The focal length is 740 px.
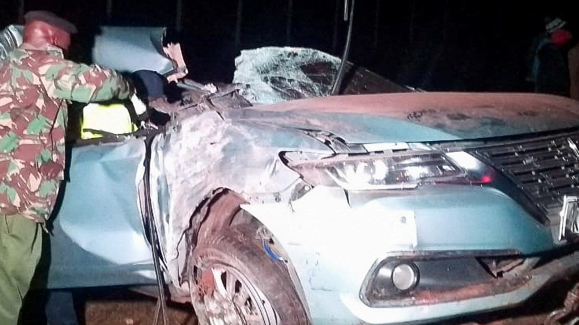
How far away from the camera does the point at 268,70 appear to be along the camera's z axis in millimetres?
4343

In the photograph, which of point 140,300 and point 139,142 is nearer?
point 139,142

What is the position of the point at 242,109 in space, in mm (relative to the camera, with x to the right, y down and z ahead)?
(-227, -255, 3522)

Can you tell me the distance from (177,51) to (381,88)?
1323 mm

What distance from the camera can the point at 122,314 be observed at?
465cm

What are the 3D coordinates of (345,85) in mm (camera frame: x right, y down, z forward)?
(336, -465, 4485)

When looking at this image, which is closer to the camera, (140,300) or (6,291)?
(6,291)

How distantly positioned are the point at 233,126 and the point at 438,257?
1063 mm

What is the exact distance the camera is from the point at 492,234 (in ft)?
9.48

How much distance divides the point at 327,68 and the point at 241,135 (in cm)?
150

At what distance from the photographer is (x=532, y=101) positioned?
3.76 metres

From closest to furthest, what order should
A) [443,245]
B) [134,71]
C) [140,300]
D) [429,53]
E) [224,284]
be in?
[443,245] → [224,284] → [134,71] → [140,300] → [429,53]

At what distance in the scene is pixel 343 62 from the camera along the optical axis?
13.7 ft

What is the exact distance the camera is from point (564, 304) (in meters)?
3.13

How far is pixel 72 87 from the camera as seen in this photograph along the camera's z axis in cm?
326

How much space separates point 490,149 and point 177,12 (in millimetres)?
6363

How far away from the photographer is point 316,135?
300cm

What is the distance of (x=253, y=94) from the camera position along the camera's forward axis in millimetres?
4034

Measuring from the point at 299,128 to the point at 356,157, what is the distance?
1.02 ft

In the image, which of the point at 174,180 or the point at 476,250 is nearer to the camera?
the point at 476,250

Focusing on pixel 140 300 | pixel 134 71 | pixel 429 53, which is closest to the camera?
pixel 134 71

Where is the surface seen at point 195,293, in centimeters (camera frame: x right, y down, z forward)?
(-45, 63, 352)

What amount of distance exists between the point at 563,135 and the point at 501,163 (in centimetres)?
48
